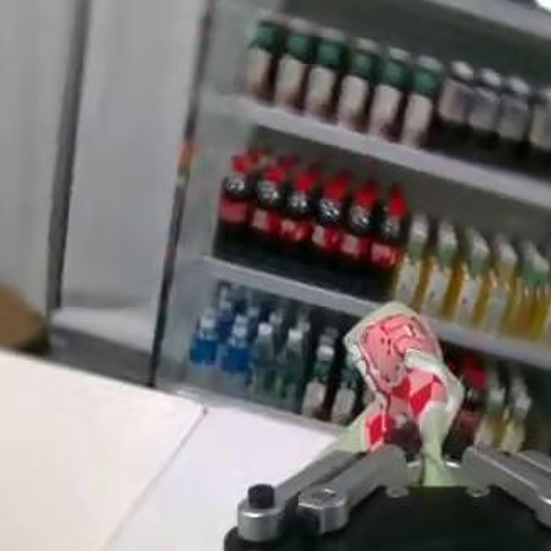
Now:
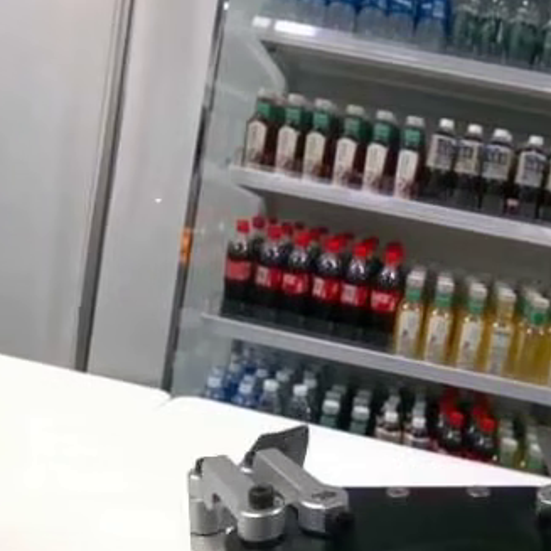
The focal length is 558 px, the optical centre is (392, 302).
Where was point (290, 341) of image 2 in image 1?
[285, 287]
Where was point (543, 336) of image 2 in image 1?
[539, 298]
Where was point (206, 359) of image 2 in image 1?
[195, 291]
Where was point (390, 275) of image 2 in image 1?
[392, 227]
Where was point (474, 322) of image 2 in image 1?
[473, 281]
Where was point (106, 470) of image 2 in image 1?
[167, 528]
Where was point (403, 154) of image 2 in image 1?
[415, 99]
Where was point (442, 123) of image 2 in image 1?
[457, 67]
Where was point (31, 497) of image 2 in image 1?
out of view
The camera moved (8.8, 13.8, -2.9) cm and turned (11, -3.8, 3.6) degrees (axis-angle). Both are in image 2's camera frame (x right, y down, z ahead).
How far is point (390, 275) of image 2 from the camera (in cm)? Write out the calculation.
Match in image 1: (392, 227)
Lens distortion: small
Without the rotation = (392, 227) rotated by (-11, 3.8, -3.6) degrees = (428, 334)
Disparity in y = 334 - 275 = 59 px
Pixels from centre = 334 - 302 = 32 px
Depth = (focal length · move down - pixels from centre · move ahead) / disparity = (558 · 13.8 - 32 · (-2.9)) / 59 = (7700.4 - (-92.8)) / 59 = 7793.2 / 59 = 132.1 cm
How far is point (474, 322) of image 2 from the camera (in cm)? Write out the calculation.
Match in image 1: (473, 281)
Lens distortion: small
Without the rotation = (473, 281) rotated by (-11, 3.8, -3.6) degrees = (514, 383)
Disparity in y = 383 - 322 = 61 px
Pixels from centre = 383 - 302 = 81 px
Depth = (focal length · move down - pixels from centre · move ahead) / disparity = (558 · 13.8 - 81 · (-2.9)) / 61 = (7700.4 - (-234.9)) / 61 = 7935.3 / 61 = 130.1 cm
